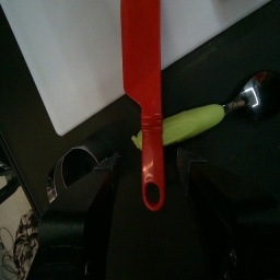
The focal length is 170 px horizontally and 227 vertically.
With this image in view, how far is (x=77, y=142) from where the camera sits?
0.683 feet

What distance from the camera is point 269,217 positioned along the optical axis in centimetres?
7.1

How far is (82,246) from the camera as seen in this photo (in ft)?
0.229

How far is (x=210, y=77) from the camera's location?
149mm

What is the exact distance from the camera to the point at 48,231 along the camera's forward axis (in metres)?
0.070

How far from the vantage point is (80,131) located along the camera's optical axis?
0.666 ft

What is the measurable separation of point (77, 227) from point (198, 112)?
0.123 meters

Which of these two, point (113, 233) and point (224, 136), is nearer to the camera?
point (224, 136)

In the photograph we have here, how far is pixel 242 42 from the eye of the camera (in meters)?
0.135

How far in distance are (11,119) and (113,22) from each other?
6.98 inches

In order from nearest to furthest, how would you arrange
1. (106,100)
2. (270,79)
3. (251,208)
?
(251,208)
(270,79)
(106,100)

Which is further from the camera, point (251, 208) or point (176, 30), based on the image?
point (176, 30)

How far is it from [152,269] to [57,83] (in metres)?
0.208

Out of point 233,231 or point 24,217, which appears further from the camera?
point 24,217

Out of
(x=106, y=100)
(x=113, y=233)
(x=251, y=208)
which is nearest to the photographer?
(x=251, y=208)

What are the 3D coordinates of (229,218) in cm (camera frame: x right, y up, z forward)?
(3.9, -2.5, 7.4)

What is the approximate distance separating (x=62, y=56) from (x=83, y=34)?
1.25 inches

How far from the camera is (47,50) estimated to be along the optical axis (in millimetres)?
189

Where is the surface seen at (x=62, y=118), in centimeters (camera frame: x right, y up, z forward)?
(-9.2, 2.0, 20.4)

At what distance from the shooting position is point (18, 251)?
4.113ft

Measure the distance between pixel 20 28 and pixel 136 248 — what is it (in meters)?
0.241

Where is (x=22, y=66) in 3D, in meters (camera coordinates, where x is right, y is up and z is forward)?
(-0.142, 0.068, 0.206)

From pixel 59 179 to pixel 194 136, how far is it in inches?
5.20
